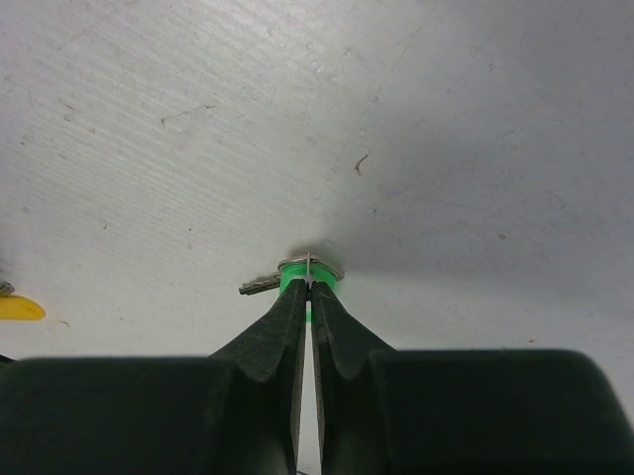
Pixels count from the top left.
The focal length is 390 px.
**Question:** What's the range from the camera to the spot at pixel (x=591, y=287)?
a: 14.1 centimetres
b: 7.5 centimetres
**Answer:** a: 14.1 centimetres

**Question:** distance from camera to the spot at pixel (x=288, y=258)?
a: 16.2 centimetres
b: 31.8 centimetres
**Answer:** a: 16.2 centimetres

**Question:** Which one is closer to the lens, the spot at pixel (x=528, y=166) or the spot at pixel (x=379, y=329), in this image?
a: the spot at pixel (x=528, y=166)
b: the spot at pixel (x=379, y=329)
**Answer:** a: the spot at pixel (x=528, y=166)

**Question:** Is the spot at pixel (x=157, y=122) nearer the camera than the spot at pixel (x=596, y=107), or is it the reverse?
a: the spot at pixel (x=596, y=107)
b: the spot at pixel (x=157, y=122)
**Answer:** a: the spot at pixel (x=596, y=107)

